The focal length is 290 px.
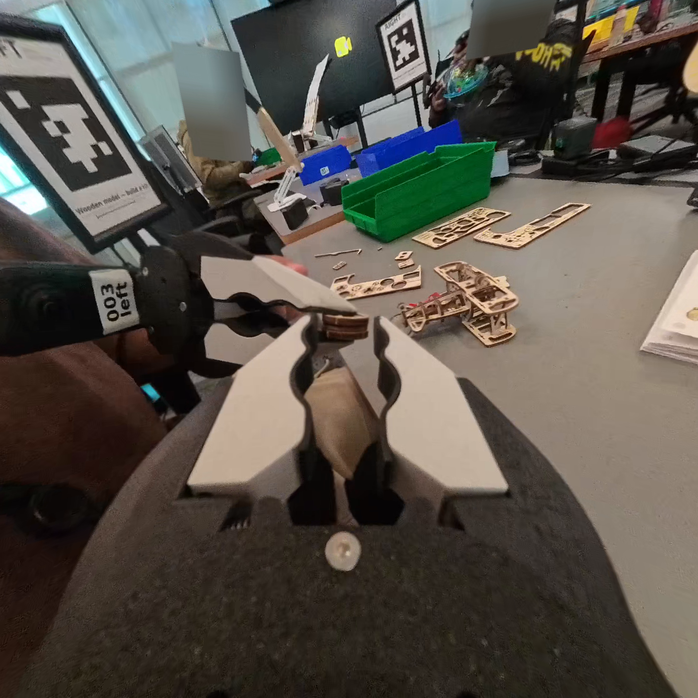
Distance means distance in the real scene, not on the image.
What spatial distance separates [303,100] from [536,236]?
3.845m

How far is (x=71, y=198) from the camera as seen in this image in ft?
1.611

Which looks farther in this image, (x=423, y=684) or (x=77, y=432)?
(x=77, y=432)

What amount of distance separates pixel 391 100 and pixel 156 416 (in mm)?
6033

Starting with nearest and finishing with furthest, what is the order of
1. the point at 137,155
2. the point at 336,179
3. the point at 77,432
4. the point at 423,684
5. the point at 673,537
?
the point at 423,684
the point at 673,537
the point at 77,432
the point at 137,155
the point at 336,179

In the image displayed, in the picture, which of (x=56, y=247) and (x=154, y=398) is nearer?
(x=56, y=247)

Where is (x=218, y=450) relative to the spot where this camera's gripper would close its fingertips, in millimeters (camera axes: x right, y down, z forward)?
(-31, 40, -81)

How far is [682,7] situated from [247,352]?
3865mm

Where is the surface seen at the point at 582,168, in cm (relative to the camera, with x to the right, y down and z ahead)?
(45.0, -34.7, 56.4)

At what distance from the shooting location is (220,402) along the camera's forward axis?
0.085 m

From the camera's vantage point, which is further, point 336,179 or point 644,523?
point 336,179

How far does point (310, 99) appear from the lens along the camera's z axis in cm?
211.4

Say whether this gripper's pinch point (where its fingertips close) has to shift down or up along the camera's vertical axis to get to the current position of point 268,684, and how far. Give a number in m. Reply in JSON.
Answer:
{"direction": "down", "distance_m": 0.058}

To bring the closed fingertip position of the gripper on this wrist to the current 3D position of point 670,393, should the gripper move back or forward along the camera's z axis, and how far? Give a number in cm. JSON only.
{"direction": "forward", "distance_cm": 7.5}

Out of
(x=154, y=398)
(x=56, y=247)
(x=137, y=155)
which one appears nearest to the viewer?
(x=56, y=247)

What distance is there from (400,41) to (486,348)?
1993 mm

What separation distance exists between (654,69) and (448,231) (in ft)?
8.988

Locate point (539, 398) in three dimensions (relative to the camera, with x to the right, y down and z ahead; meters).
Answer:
(0.168, 0.043, 0.258)

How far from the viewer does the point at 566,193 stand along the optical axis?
552 mm

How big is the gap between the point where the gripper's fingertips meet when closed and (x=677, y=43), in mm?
3041

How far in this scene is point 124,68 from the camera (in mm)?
3683

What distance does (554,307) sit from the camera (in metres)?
0.336

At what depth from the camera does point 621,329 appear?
11.24 inches

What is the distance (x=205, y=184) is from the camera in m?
1.850

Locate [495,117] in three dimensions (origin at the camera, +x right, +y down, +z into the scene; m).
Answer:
(0.620, -0.980, 1.239)

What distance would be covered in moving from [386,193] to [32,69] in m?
0.594

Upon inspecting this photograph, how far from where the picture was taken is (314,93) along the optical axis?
6.702 ft
